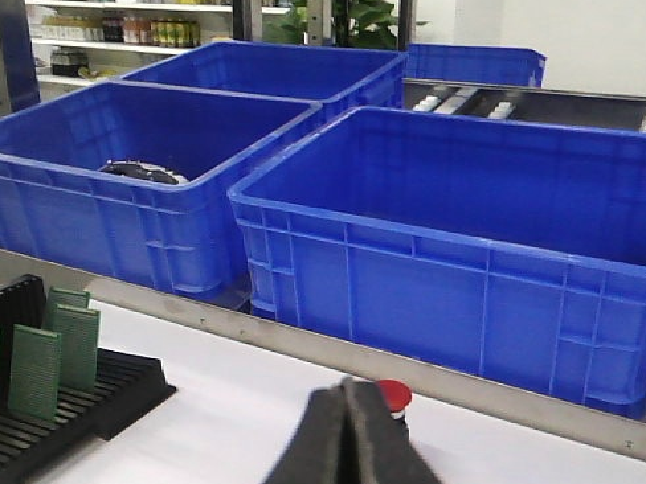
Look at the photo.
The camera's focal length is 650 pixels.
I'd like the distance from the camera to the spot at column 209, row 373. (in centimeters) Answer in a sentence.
Seen from the camera, the spot at column 209, row 373 lies at a depth of 68.6 cm.
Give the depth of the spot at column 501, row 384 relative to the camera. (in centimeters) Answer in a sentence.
The range from the camera to the spot at column 501, row 384 is 60.3 cm.
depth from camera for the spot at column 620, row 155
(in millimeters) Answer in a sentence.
The spot at column 620, row 155 appears at a camera distance of 758 mm.
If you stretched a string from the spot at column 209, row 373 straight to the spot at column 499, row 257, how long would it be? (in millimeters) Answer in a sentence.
distance from the spot at column 209, row 373 to the spot at column 499, row 257 is roughly 326 mm
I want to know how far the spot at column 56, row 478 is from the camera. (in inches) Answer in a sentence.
The distance between the lens and the spot at column 56, row 478 is 21.2 in.
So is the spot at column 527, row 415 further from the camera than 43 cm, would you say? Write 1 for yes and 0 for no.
1
